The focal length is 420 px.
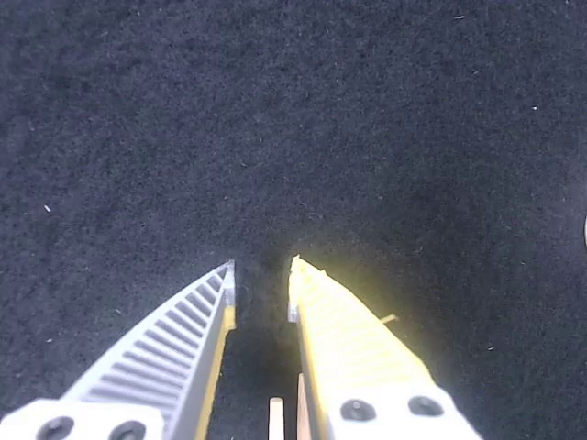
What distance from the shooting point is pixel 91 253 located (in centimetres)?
13.7

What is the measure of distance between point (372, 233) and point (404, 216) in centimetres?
1.4

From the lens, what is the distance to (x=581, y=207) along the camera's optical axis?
0.169 meters

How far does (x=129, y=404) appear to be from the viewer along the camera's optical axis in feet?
0.230

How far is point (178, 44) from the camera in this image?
145mm

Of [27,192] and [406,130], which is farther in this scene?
[406,130]

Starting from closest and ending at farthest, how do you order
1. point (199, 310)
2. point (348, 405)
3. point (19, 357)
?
point (348, 405)
point (199, 310)
point (19, 357)

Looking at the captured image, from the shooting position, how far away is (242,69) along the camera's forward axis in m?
0.148

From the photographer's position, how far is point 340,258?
5.93 inches

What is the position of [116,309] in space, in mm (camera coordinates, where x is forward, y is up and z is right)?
(138, -31, -55)

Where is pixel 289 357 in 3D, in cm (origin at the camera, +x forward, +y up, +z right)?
(14.5, -5.0, 0.2)

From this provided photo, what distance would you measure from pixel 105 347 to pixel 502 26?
0.189 metres

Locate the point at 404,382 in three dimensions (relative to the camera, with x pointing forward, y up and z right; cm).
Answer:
(7.9, -3.2, 2.3)

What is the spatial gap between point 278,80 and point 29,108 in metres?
0.083

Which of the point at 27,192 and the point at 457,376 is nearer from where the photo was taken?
the point at 27,192

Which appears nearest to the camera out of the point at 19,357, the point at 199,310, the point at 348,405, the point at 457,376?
the point at 348,405

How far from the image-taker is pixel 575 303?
166 mm

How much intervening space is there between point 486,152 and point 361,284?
2.82 inches

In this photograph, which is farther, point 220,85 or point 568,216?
point 568,216

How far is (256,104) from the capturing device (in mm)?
148

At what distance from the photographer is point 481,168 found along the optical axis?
0.162m

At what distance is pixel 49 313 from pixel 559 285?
0.613ft

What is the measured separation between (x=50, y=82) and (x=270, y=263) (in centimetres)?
9.5
